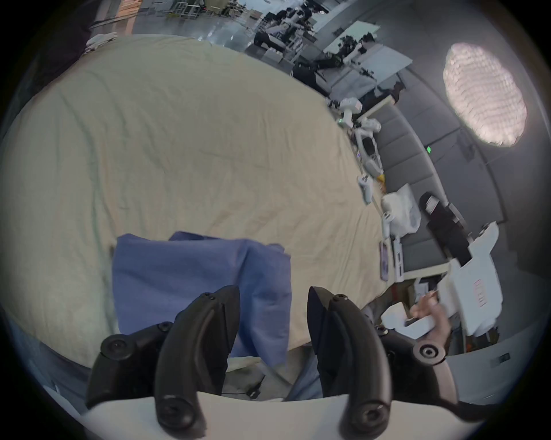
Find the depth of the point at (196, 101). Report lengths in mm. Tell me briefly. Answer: That's 283 mm.
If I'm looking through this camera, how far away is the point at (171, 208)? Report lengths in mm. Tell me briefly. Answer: Roughly 207 mm.
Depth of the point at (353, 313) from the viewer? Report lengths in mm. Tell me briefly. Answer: The depth is 64 mm.
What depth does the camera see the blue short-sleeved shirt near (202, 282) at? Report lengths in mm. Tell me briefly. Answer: The depth is 192 mm.
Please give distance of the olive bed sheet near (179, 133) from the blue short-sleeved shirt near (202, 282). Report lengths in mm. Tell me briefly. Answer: roughly 265 mm
